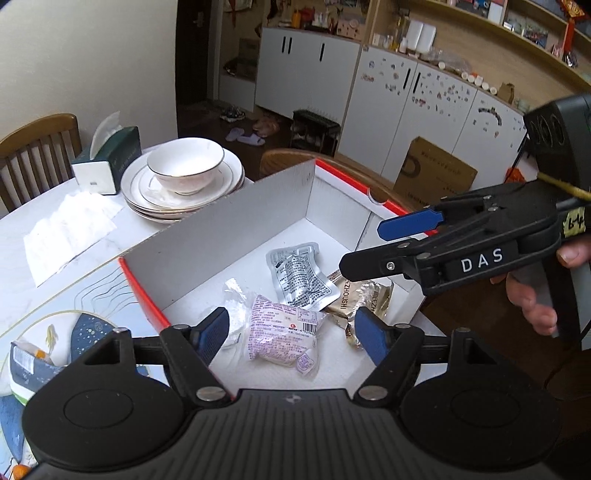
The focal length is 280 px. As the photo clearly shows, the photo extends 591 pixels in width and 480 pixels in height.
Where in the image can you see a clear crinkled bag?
(232, 308)

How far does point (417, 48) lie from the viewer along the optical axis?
1.394 metres

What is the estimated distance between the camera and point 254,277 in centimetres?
34.1

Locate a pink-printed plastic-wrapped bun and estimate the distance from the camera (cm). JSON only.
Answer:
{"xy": [282, 334], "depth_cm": 24.3}

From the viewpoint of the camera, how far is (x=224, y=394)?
5.9cm

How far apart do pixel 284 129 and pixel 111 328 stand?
2417mm

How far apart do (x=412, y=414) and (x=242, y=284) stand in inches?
11.66

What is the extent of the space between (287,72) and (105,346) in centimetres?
236.8

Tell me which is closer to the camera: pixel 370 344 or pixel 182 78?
pixel 370 344

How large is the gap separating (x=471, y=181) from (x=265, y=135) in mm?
1674

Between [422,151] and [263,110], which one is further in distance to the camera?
[263,110]

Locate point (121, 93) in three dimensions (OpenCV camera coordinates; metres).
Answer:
(-0.718, -0.640, 0.867)

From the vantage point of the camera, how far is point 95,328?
254 mm

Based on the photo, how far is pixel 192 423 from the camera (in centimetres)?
4.8

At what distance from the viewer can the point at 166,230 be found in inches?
9.20

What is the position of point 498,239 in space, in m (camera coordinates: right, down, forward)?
(0.089, -0.003, 0.095)

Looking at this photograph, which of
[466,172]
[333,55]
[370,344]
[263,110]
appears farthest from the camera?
[263,110]

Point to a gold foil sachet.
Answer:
[364,301]

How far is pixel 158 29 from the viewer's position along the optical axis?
785 millimetres

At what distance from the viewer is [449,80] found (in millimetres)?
1207
